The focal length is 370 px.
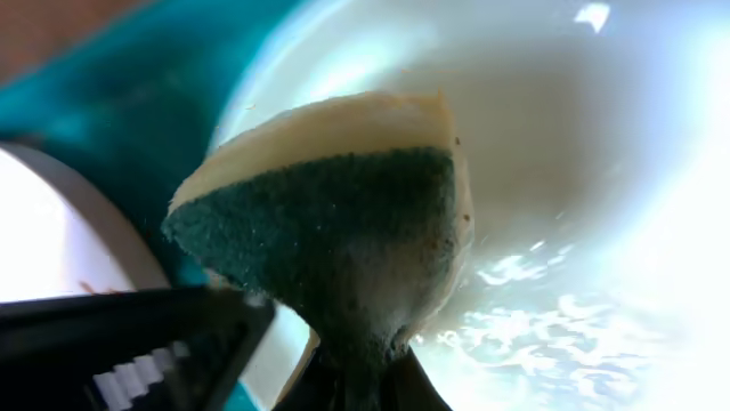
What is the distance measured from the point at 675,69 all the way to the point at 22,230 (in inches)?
10.44

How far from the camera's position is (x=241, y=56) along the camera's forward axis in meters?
0.118

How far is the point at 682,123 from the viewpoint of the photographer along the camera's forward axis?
7.7 centimetres

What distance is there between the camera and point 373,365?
2.69 inches

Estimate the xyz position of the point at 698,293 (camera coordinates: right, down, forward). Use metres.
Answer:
(0.077, 0.021, 0.084)

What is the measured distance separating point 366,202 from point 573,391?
0.279 ft

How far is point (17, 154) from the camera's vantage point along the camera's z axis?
15.6 cm

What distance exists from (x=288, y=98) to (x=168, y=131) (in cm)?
5.9

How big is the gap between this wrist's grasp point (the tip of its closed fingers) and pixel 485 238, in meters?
0.042

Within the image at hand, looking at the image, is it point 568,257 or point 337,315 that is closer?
point 337,315

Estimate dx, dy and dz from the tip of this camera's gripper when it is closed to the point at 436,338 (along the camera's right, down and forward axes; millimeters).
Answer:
(23, 7, 21)

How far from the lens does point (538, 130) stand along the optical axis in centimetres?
8.8

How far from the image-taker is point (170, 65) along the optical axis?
5.03 inches

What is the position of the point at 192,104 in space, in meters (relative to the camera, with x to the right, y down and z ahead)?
(-0.060, -0.035, 0.131)

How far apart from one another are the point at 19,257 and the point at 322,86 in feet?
0.677

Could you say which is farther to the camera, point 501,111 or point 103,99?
point 103,99

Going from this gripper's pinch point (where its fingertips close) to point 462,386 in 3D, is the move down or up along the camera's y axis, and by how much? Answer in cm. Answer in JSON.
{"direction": "down", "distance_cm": 2.1}

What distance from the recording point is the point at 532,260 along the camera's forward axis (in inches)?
3.79

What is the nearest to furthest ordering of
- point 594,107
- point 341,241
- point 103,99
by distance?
point 341,241, point 594,107, point 103,99

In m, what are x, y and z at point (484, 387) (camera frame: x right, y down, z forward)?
(0.037, 0.055, 0.110)

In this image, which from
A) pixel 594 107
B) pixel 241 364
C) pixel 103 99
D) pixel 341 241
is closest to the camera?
pixel 341 241

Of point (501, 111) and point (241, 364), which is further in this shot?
point (241, 364)

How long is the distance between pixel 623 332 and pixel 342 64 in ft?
0.328

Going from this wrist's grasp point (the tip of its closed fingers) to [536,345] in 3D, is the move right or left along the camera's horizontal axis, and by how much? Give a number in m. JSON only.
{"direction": "right", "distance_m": 0.049}

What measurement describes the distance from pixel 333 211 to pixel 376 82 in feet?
0.171

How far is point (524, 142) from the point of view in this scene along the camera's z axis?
0.089 metres

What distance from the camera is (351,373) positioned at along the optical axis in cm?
6.9
